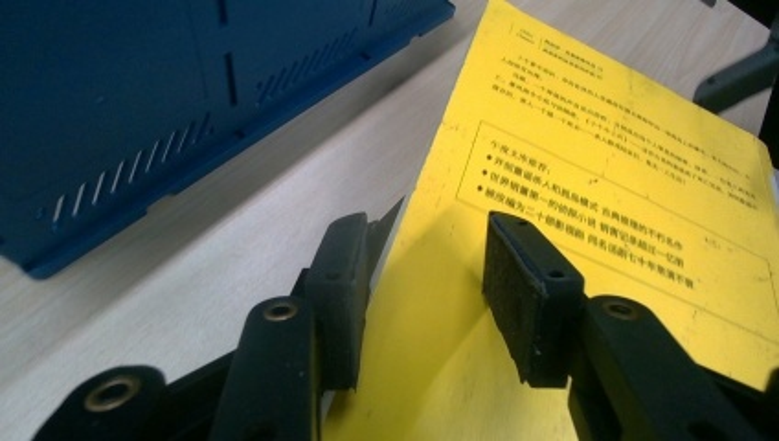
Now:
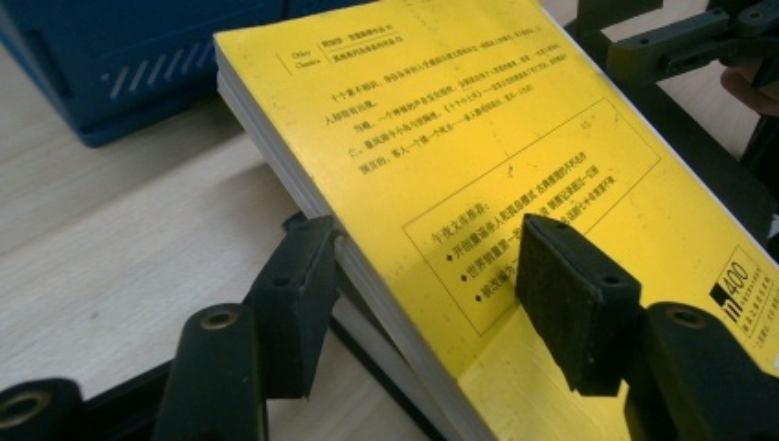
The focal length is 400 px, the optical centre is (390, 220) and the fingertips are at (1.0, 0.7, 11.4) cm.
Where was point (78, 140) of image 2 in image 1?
[24, 275]
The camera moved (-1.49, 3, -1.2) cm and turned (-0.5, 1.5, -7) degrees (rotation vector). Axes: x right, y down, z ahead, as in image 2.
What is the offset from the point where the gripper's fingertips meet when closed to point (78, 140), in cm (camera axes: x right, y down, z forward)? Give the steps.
Same point in image 1: (24, 275)
Lens distortion: small
Corrected for the turn = (24, 275) rotated by (0.5, -1.5, 7) degrees = (1, 226)
Shift in y = 226 - 140 = 86 px
Pixels from centre = 226 - 220 = 6 px
Depth = (focal length · move down - pixels from centre · move ahead) / shift = (400 · 3 - 6 · (-1.2)) / 86 = (1200 - (-7.2)) / 86 = 1207.2 / 86 = 14.0 cm
Right of the camera = (x - centre x) · depth / focal length = (78 - 390) · 14.0 / 400 = -10.9 cm
Down from the camera = (y - centre y) · depth / focal length = (140 - 220) · 14.0 / 400 = -2.8 cm
Offset = (right, down, depth) - fingertips = (-10.9, -2.8, 14.0) - (1.0, 0.7, 11.4) = (-11.9, -3.5, 2.6) cm
Between the fingers? no
